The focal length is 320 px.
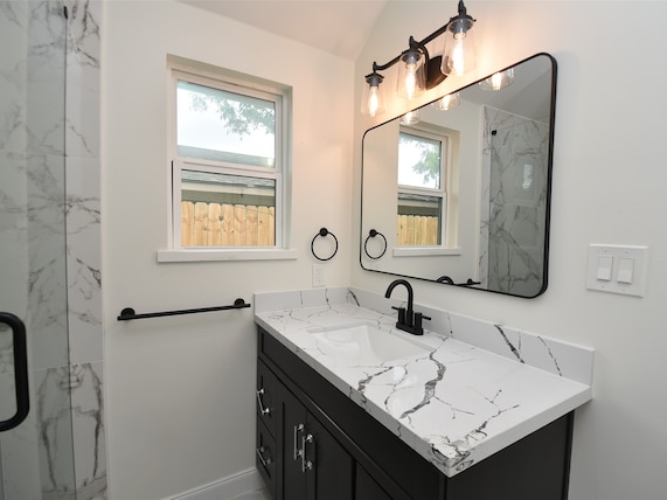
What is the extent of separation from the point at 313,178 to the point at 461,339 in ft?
3.62

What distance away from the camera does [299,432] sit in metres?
1.23

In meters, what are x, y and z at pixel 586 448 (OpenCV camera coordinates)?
(0.71, 0.56, 0.88)

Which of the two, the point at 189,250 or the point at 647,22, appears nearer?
the point at 647,22

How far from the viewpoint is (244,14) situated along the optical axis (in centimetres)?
155

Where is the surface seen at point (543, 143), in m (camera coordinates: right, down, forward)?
(0.65, -0.33, 0.97)

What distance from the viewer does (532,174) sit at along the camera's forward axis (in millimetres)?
1016

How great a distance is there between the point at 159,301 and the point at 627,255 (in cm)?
169

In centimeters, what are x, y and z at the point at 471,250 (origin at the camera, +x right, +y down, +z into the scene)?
(54, 0, 125)

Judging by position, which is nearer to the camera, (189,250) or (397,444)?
(397,444)

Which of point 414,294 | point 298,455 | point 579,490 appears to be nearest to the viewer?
point 579,490

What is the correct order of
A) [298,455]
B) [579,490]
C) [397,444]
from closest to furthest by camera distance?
1. [397,444]
2. [579,490]
3. [298,455]

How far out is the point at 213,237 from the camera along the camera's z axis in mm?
1650

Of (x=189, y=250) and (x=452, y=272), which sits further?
(x=189, y=250)

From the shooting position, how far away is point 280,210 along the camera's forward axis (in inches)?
71.1

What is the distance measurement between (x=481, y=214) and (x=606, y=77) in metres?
0.52

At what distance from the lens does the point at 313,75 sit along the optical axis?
1.76 metres

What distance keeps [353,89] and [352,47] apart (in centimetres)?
21

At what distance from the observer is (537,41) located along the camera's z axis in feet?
3.25

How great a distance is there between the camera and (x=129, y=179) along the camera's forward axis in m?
1.41

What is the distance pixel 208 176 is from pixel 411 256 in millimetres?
1076

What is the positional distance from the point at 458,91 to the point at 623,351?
1.02m

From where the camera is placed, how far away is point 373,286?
176 cm
